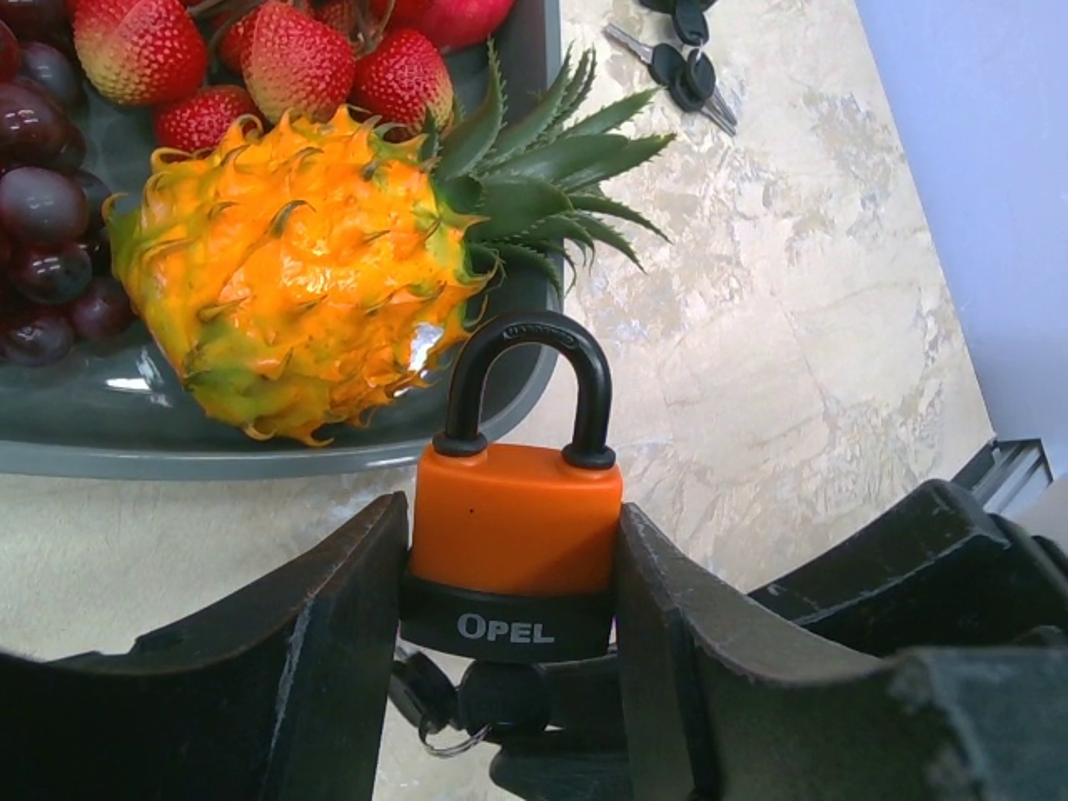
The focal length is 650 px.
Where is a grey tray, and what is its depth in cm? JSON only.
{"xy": [105, 413], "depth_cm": 23.0}
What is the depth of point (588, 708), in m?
0.15
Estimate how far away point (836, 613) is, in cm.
14.8
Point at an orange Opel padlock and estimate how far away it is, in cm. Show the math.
Pixel: (513, 534)
Edges: (502, 661), (532, 312)
Size in the image = √((532 - 502)² + (661 - 312)²) = 350 px
True size ≈ 7.1 cm
Distance from the camera = focal length · true size / size in the image = 650 · 7.1 / 350 = 13.2 cm
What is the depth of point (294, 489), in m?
0.26
